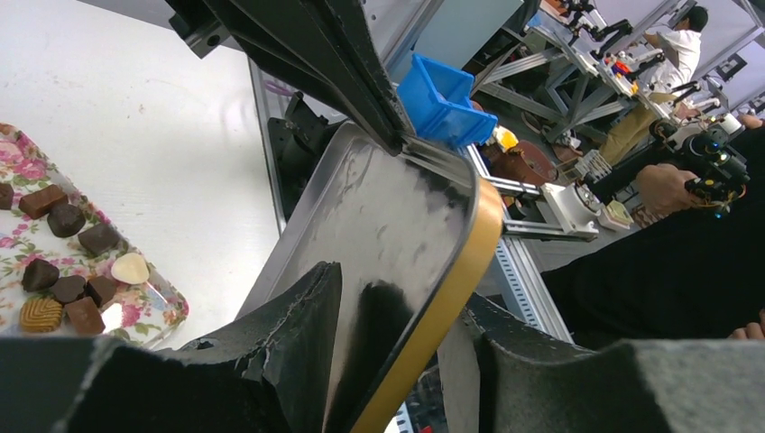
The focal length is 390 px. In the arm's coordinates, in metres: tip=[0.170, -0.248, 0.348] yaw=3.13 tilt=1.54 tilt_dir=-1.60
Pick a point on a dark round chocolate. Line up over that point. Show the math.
Dark round chocolate: pixel (65, 216)
Where the gripper would land: (209, 420)
Offset right in the picture ≈ -0.190 m
Offset up in the picture ≈ 0.166 m
Picture right, in the arm's axes = (cos(yaw), sin(yaw)) = (cos(3.13), sin(3.13)) = (-1.000, 0.012)
Picture up, in the arm's axes = (-sin(yaw), cos(yaw)) = (-0.012, -1.000)
Move = offset right * picture right + offset up * picture up = -0.190 * (-1.000, 0.012) + 0.166 * (-0.012, -1.000) = (0.188, -0.168) m
Goal = tip + move = (0.170, -0.248) + (0.188, -0.168) = (0.358, -0.416) m
Distance to move = sqrt(0.188^2 + (-0.168)^2) = 0.252 m
Lined up to begin with (within 0.02 m)? 0.252 >= 0.02, so no
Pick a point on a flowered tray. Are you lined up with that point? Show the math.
Flowered tray: pixel (147, 311)
Where the gripper would land: (209, 420)
Offset right in the picture ≈ -0.087 m
Offset up in the picture ≈ 0.093 m
Picture right, in the arm's axes = (cos(yaw), sin(yaw)) = (cos(3.13), sin(3.13)) = (-1.000, 0.012)
Picture up, in the arm's axes = (-sin(yaw), cos(yaw)) = (-0.012, -1.000)
Move = offset right * picture right + offset up * picture up = -0.087 * (-1.000, 0.012) + 0.093 * (-0.012, -1.000) = (0.086, -0.094) m
Goal = tip + move = (0.170, -0.248) + (0.086, -0.094) = (0.256, -0.342) m
Distance to move = sqrt(0.086^2 + (-0.094)^2) = 0.127 m
Lined up (within 0.02 m)? 0.127 >= 0.02, so no
